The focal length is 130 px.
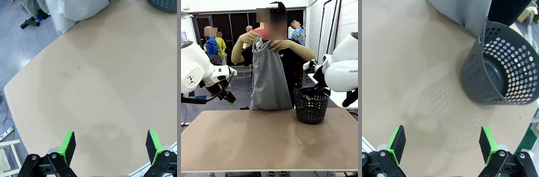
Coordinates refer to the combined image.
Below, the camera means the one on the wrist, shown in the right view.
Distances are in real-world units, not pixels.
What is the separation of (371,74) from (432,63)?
0.722 feet

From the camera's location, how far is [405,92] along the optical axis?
421mm

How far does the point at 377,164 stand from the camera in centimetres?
7.8

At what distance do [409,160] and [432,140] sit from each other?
105mm

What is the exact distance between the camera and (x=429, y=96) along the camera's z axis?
1.448 ft

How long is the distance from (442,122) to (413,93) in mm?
138

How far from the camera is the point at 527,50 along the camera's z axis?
0.376m

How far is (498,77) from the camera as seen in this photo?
0.519m

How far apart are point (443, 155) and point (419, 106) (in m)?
0.185

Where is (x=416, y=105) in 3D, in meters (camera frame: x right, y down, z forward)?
(-0.111, 0.054, 0.422)

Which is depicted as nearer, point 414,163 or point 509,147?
point 414,163

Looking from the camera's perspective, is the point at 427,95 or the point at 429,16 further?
the point at 429,16

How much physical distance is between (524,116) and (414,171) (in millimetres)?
509

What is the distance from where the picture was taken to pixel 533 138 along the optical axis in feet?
4.487

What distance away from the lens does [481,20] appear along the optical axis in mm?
434

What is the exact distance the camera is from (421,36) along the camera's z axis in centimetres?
48.7

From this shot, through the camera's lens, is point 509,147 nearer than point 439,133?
No

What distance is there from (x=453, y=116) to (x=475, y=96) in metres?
0.101

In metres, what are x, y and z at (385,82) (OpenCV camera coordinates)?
(-0.217, -0.022, 0.409)

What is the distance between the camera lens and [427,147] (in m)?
0.400

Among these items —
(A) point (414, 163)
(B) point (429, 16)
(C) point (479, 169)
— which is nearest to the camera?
(A) point (414, 163)

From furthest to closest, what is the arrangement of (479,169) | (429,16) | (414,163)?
(429,16)
(479,169)
(414,163)

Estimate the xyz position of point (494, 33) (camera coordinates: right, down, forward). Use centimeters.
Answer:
(13.9, -17.3, 37.8)
